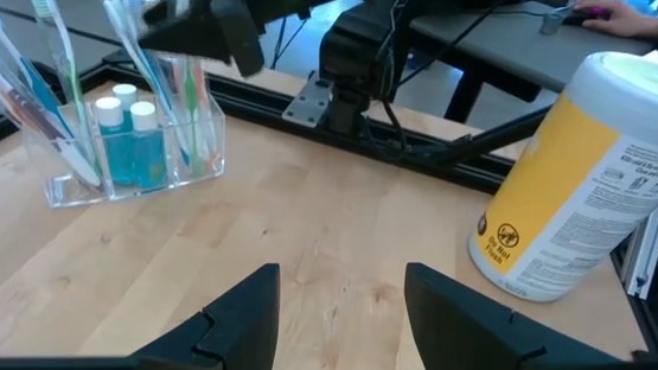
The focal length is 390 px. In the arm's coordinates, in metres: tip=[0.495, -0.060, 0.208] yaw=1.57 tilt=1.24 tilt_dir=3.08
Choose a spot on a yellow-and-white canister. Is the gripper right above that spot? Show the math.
Yellow-and-white canister: pixel (595, 173)
Going straight down, the gripper lands: below the picture
Error right in the picture ~ 0.219 m
Error up in the picture ~ 0.167 m
Picture right, in the arm's axes = (cos(yaw), sin(yaw)) = (cos(1.57), sin(1.57)) = (0.001, 1.000)
Picture up, in the arm's axes = (-sin(yaw), cos(yaw)) = (-1.000, 0.001)
Move = error right * picture right + error up * picture up = 0.219 * (0.001, 1.000) + 0.167 * (-1.000, 0.001) = (-0.167, 0.219) m
Goal = tip + move = (0.495, -0.060) + (-0.167, 0.219) = (0.328, 0.159) m
Distance to move = sqrt((-0.167)**2 + 0.219**2) = 0.275 m
Lined up (within 0.02 m)? 0.275 >= 0.02, so no
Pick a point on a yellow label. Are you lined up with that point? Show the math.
Yellow label: pixel (572, 141)
Going straight down, the gripper lands: below the picture
Error right in the picture ~ 0.203 m
Error up in the picture ~ 0.187 m
Picture right, in the arm's axes = (cos(yaw), sin(yaw)) = (cos(1.57), sin(1.57)) = (0.001, 1.000)
Picture up, in the arm's axes = (-sin(yaw), cos(yaw)) = (-1.000, 0.001)
Move = error right * picture right + error up * picture up = 0.203 * (0.001, 1.000) + 0.187 * (-1.000, 0.001) = (-0.187, 0.203) m
Goal = tip + move = (0.495, -0.060) + (-0.187, 0.203) = (0.308, 0.143) m
Distance to move = sqrt((-0.187)**2 + 0.203**2) = 0.276 m
Lined up (within 0.02 m)? 0.276 >= 0.02, so no
